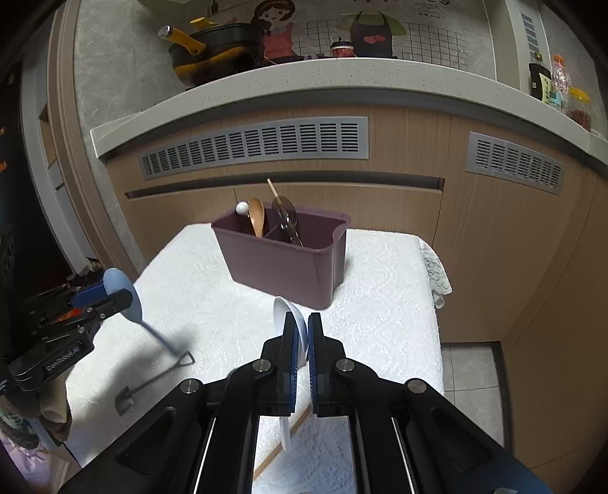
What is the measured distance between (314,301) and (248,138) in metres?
0.333

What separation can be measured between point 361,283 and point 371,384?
29.2 centimetres

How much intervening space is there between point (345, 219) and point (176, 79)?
1.057 meters

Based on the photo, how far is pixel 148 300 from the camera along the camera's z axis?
1.167 ft

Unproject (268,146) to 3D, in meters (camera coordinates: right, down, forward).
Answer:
(-0.067, -0.216, 0.413)

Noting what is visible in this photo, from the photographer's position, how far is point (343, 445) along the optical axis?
6.76 inches

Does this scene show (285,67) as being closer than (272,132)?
Yes

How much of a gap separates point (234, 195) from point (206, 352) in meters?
0.353

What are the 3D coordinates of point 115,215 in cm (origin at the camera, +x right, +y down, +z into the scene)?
(-64.5, -14.6, 60.5)

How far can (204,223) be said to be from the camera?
57.1cm

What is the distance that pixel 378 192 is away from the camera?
0.419m

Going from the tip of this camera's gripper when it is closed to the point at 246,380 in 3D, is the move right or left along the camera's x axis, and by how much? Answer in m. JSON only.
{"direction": "left", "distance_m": 0.020}

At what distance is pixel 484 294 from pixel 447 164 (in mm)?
380

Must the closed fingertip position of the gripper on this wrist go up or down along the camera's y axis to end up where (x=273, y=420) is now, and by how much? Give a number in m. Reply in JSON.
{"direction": "down", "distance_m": 0.134}

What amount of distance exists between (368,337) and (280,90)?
1.325 ft

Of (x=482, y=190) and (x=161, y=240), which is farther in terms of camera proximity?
(x=161, y=240)

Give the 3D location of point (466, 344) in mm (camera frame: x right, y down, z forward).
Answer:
(645, 338, 708)

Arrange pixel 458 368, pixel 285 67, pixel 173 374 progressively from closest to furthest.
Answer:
pixel 173 374, pixel 285 67, pixel 458 368

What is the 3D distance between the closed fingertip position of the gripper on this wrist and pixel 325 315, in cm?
18.6

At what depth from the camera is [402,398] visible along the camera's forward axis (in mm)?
62

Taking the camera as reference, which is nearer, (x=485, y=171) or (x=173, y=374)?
(x=173, y=374)

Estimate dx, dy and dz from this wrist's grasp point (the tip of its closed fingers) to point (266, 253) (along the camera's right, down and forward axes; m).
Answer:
(-0.046, -0.043, 0.163)

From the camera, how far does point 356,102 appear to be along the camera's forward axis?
32.6 cm

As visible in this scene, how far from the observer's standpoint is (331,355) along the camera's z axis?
0.287 feet

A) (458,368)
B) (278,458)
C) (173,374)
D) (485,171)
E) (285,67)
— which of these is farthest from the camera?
(458,368)

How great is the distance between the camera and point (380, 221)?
454mm

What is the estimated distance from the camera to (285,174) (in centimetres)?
45.5
